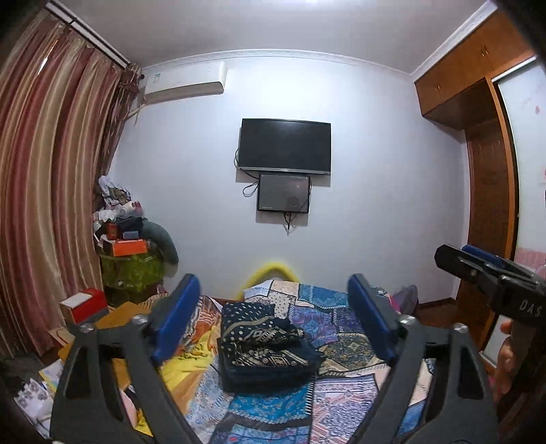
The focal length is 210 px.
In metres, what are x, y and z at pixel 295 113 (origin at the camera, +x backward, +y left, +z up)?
(-1.617, -0.183, 0.905)

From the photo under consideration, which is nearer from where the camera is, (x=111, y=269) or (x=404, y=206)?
(x=111, y=269)

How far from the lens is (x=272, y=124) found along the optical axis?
156.9 centimetres

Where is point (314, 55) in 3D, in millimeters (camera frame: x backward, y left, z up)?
(-1559, -405, 1614)

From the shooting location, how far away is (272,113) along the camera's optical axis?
1.620 meters

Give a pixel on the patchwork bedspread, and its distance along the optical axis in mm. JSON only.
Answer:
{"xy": [328, 318], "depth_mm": 805}

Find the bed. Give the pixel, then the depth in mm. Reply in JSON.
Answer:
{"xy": [341, 393], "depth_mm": 378}

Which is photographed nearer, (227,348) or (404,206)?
(227,348)

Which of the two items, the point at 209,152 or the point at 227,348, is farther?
the point at 209,152

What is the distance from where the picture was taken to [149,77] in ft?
4.799

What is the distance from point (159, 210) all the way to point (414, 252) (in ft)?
7.873

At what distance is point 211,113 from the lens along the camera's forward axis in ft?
5.348

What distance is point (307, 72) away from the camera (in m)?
1.584

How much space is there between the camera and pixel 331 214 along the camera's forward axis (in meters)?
1.665

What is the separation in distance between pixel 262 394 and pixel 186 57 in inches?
102.47

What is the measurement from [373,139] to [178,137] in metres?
1.742

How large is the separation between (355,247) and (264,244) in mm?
767

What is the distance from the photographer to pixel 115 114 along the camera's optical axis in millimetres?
1394

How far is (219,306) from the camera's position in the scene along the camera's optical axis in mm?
1062
